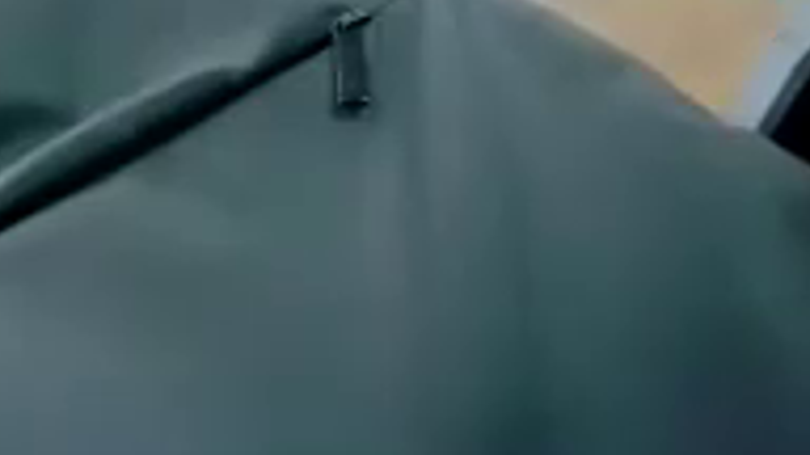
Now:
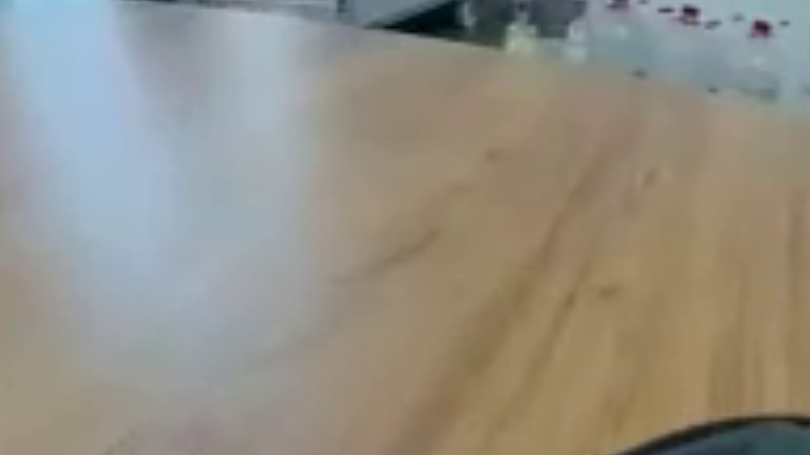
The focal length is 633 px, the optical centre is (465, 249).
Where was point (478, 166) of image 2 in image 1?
[615, 39]
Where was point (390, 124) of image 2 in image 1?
[557, 5]
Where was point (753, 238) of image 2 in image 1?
out of view
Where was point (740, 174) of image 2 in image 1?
out of view
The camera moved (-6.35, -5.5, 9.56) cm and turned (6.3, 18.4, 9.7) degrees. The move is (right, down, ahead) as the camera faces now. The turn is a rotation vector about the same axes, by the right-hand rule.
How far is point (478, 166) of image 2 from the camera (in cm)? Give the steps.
In image 1: (615, 39)
Lens distortion: too large to triangulate
Depth ≈ 33.3 cm
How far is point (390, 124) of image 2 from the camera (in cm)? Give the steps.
In image 1: (557, 5)
Lens distortion: too large to triangulate
Depth ≈ 37.2 cm
